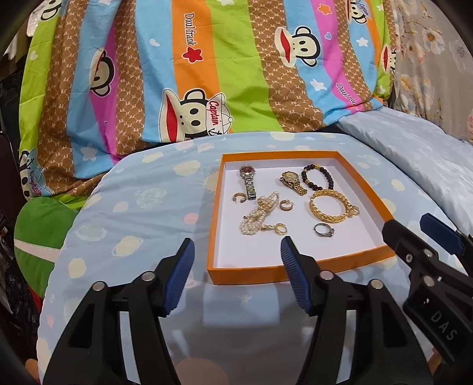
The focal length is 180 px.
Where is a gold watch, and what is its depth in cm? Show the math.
Location: (293, 182)
Edge pixels: (281, 173), (306, 190)
Span in the image = √((306 − 281)² + (190 − 173)²) = 30 px
Physical span ≈ 4.5 cm
Depth = focal length × physical span ÷ span in the image = 180 × 4.5 ÷ 30 = 27.0 cm
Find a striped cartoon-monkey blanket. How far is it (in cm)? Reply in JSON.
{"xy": [207, 74], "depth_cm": 46.1}
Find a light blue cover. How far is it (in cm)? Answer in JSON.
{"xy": [133, 213], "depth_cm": 23.4}
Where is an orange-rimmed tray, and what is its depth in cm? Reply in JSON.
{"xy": [266, 249], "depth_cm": 18.1}
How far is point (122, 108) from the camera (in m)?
0.467
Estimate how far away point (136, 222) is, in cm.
22.0
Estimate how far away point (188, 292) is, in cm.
14.6
